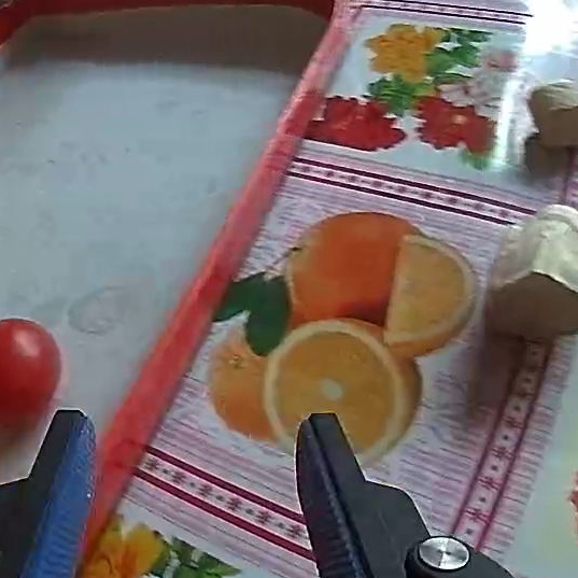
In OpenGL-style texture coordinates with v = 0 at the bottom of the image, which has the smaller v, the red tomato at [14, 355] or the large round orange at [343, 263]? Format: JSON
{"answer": "the red tomato"}

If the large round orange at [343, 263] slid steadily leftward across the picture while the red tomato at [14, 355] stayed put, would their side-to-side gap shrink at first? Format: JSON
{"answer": "yes"}

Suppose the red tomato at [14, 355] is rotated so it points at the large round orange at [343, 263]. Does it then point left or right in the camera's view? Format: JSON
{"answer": "right"}

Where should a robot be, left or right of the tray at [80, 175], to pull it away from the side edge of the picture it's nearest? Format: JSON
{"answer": "right"}

